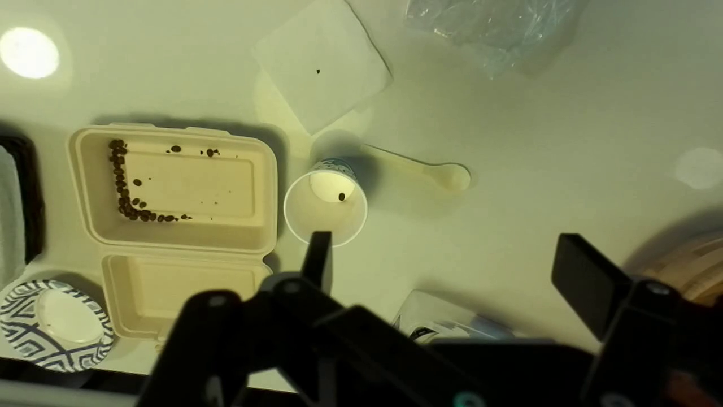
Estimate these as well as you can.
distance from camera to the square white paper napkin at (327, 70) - 490 millimetres
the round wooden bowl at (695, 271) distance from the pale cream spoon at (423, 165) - 329 millimetres
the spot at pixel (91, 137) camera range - 488 millimetres
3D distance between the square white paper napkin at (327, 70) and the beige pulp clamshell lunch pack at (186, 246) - 285 millimetres
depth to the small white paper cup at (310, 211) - 490 millimetres
